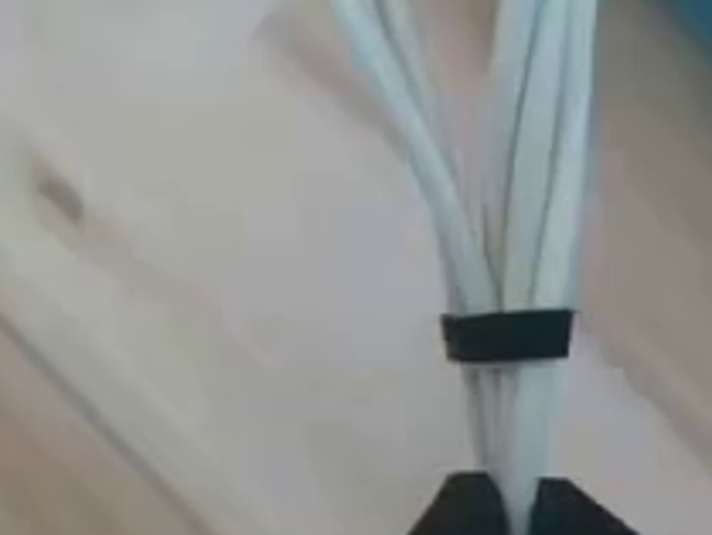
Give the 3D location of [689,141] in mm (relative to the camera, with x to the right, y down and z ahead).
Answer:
(68, -25, 222)

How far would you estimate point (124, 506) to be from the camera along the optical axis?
0.682 feet

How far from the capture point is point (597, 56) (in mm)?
229

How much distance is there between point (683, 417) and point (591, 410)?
1.8 cm

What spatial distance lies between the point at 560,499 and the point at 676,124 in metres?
0.144

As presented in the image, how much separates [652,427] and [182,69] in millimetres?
119

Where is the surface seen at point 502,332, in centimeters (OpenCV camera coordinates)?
(1.4, 0.6, 10.6)

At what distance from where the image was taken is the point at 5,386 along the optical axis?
0.216 metres

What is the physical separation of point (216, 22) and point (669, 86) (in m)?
0.095

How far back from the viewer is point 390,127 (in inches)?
8.92

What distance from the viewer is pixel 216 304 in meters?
0.218

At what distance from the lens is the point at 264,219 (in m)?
0.223

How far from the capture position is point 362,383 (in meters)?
0.212

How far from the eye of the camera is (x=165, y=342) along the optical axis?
21.7 centimetres

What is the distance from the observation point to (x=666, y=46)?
0.748ft

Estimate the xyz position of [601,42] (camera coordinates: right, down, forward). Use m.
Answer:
(0.051, -0.046, 0.229)
